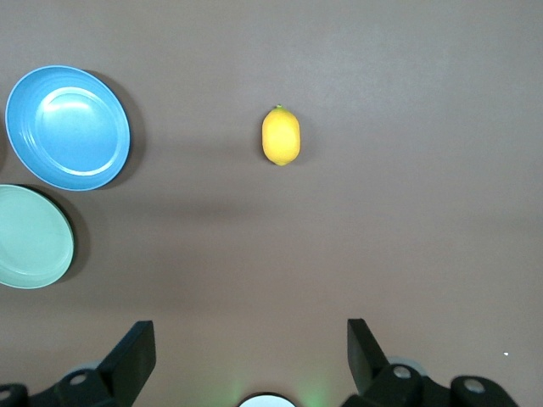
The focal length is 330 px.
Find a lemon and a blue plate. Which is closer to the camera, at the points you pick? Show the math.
Lemon: pixel (280, 126), depth ~ 48.1 cm
Blue plate: pixel (66, 123), depth ~ 53.5 cm
Comparison: 48.1 < 53.5
Closer: lemon
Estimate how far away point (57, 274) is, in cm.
59.8
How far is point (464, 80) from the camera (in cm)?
51.2
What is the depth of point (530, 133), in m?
0.531
